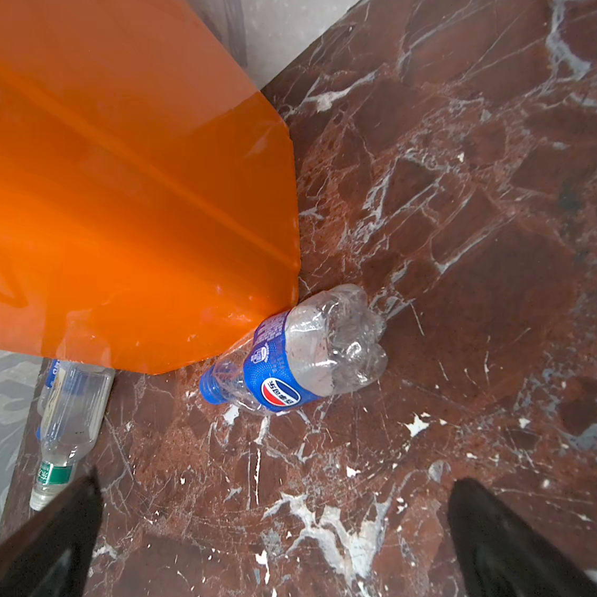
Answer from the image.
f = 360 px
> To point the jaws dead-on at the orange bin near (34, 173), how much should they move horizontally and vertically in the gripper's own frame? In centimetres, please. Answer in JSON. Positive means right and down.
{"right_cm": -10.1, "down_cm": -6.0}
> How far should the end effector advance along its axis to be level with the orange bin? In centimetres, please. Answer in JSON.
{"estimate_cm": 10.0}
